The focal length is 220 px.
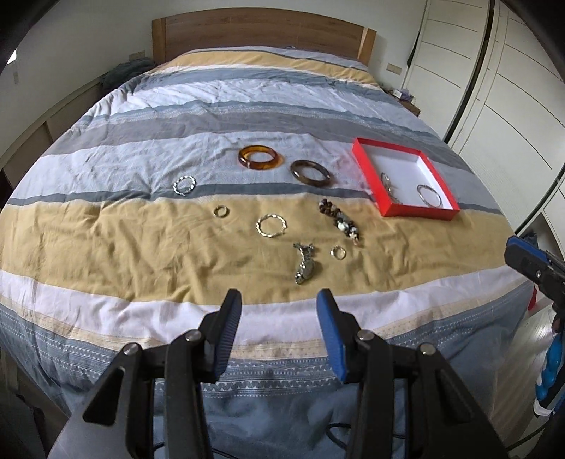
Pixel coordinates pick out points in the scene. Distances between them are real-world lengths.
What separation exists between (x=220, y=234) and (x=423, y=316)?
29.4 centimetres

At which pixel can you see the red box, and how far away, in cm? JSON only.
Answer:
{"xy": [420, 211], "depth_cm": 33.5}

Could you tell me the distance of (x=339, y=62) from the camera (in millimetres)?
1156

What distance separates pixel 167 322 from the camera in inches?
8.22

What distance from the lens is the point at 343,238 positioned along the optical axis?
0.303 meters

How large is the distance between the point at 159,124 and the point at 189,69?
859mm

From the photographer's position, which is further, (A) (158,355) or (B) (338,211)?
(B) (338,211)

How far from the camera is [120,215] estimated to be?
0.279m

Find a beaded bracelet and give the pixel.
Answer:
(340,221)

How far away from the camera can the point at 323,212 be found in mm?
324

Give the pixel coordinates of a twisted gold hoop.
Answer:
(271,225)

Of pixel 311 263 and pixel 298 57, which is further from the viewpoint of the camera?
pixel 298 57

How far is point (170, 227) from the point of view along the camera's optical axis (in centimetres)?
27.6

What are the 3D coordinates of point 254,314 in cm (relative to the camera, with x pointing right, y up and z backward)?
(-2.7, -8.4, -22.6)

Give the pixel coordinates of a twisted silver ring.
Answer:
[184,184]

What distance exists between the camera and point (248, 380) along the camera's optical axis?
6.53 inches

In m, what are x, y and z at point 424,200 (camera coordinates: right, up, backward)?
(0.314, 0.081, -0.389)

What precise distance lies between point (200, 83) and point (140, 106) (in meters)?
0.306

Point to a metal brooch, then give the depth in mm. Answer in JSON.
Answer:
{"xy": [304, 267], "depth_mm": 266}

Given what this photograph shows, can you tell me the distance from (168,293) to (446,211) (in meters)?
0.498

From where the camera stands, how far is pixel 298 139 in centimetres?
44.2

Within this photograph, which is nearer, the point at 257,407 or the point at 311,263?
the point at 257,407

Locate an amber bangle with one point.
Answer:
[261,158]
